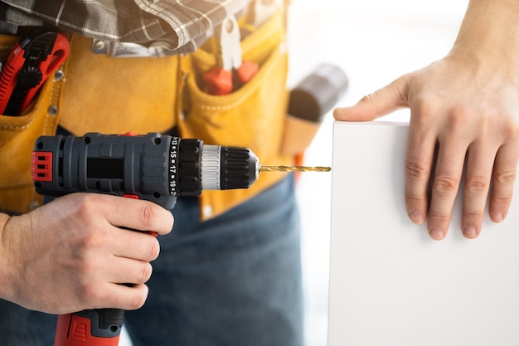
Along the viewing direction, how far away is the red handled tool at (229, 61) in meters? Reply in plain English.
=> The red handled tool at (229, 61) is at a depth of 0.83 meters.
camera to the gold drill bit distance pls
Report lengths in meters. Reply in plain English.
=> Seen from the camera, the gold drill bit lies at a depth of 0.73 meters.
